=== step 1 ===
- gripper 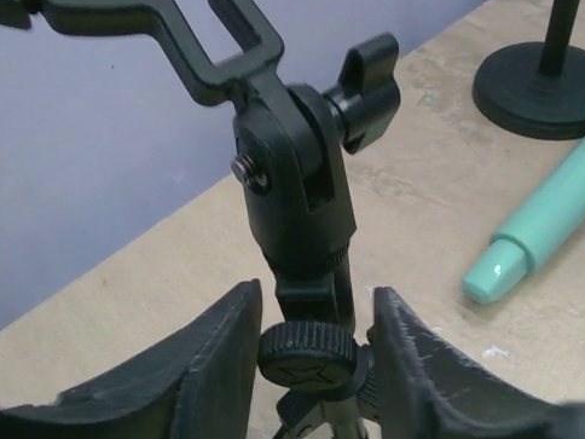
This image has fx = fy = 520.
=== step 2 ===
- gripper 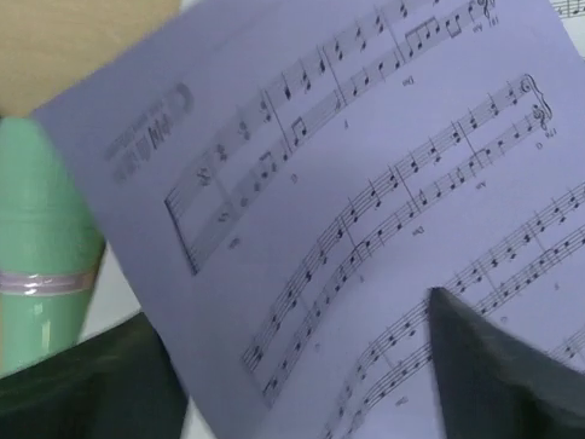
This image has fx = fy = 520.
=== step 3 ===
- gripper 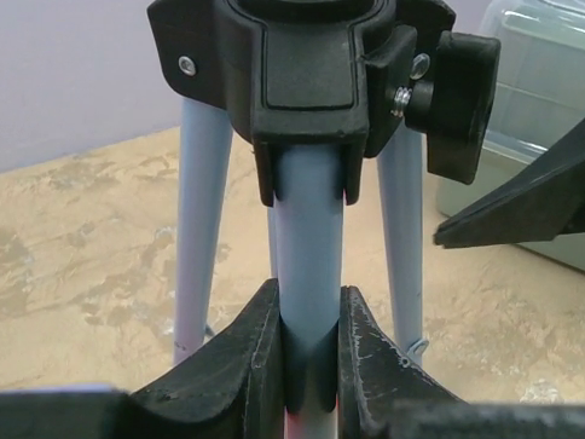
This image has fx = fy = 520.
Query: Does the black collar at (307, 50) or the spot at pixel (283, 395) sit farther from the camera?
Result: spot at pixel (283, 395)
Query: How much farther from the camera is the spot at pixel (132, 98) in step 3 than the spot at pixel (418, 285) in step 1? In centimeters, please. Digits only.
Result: 24.8
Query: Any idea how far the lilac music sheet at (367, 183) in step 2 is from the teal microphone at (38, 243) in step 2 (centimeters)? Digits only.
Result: 13.0
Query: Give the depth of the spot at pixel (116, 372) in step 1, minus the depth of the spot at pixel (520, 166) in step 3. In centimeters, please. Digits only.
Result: -30.1
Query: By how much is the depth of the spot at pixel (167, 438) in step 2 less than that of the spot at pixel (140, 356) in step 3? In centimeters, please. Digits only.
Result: 30.0
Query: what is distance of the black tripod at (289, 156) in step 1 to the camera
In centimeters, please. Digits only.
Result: 11.4
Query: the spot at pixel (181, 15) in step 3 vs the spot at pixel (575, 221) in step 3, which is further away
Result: spot at pixel (575, 221) in step 3
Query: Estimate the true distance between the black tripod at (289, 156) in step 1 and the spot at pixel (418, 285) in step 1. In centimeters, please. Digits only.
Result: 20.4
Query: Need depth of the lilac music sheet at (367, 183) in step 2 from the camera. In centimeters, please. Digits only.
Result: 21.6
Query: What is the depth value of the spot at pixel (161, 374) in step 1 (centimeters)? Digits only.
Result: 8.5
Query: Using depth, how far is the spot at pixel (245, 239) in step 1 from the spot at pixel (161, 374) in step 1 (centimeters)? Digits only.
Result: 25.7
